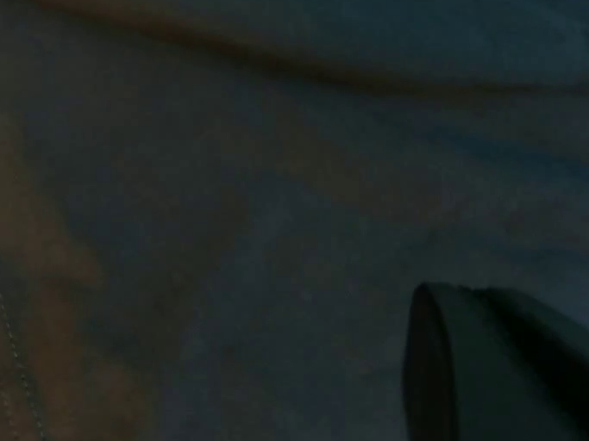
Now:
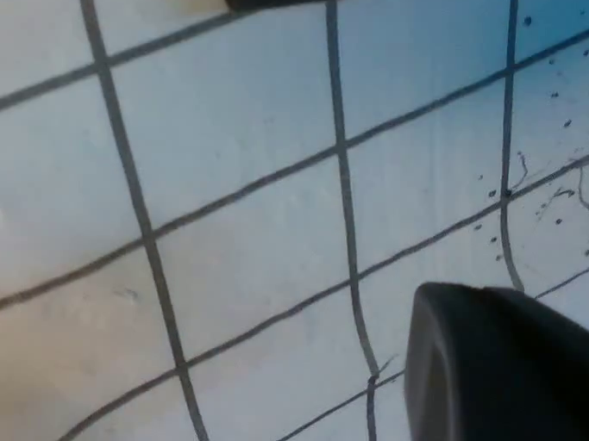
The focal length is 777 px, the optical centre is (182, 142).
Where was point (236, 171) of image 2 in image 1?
out of view
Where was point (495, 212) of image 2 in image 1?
out of view
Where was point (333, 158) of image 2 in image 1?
out of view
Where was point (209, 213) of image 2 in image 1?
out of view
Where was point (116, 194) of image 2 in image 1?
out of view
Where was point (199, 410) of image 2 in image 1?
out of view
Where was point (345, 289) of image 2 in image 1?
out of view
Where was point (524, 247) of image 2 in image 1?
out of view
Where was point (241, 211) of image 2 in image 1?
out of view
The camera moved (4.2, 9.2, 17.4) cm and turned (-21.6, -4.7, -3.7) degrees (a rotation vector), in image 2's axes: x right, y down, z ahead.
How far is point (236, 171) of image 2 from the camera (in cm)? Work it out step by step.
In image 1: out of view, so can't triangulate
Estimated depth ≈ 15.8 cm
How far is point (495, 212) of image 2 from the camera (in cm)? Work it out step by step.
In image 1: out of view, so can't triangulate
Estimated depth ≈ 20.2 cm
